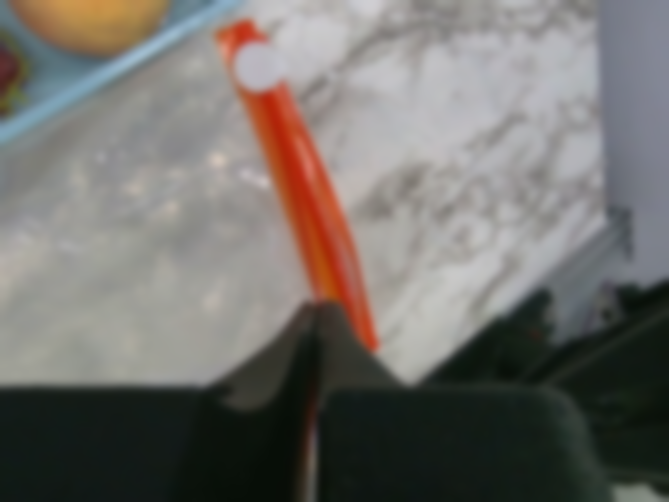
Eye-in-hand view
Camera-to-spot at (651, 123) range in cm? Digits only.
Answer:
54
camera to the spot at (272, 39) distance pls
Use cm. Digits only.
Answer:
29
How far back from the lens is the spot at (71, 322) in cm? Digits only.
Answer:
26
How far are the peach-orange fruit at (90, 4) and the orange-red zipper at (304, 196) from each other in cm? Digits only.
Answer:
12
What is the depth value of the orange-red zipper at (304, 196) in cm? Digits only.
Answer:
16
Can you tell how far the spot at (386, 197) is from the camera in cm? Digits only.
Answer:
37
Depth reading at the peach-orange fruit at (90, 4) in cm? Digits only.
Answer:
18
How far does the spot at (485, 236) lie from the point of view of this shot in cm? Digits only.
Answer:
46
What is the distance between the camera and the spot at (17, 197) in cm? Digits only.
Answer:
23
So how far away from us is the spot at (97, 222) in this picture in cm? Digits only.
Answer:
26
